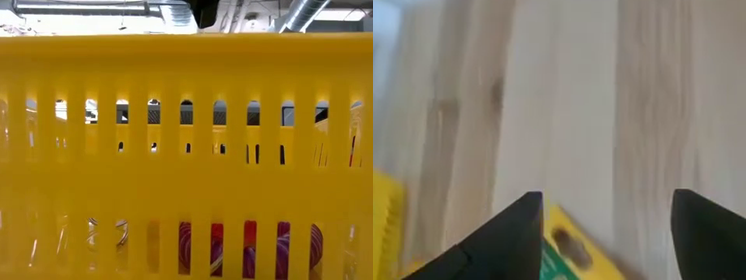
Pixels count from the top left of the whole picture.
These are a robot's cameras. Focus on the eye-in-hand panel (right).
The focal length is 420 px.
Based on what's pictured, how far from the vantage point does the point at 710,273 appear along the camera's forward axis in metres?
0.082

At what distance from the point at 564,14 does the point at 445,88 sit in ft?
0.385

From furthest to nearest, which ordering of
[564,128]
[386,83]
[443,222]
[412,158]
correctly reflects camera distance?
[386,83], [412,158], [443,222], [564,128]

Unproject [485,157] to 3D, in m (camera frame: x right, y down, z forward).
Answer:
(-0.051, 0.012, 0.293)

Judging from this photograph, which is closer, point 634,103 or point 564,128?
point 634,103

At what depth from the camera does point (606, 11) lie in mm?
266

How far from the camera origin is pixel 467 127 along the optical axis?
1.022 ft

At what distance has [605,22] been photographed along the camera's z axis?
26.4 centimetres

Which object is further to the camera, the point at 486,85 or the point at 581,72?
the point at 486,85

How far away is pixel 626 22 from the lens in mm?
255

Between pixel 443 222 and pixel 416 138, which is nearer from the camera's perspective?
pixel 443 222

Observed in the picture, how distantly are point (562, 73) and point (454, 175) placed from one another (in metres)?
0.108

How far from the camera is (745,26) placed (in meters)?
0.210

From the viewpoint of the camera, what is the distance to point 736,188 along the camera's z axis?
0.192 meters

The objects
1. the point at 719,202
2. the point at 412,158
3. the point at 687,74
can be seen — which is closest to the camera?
the point at 719,202

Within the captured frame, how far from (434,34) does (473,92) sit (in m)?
0.090

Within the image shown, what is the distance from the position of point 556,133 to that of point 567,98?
0.023m

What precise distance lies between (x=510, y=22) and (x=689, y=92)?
15.7 cm

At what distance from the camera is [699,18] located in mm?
227

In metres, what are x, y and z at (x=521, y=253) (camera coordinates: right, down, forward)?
(-0.007, 0.021, 0.077)

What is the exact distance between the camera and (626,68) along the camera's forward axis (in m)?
0.246

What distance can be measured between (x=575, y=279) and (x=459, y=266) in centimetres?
15.1

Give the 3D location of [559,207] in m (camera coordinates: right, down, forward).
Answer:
(0.000, 0.039, 0.243)
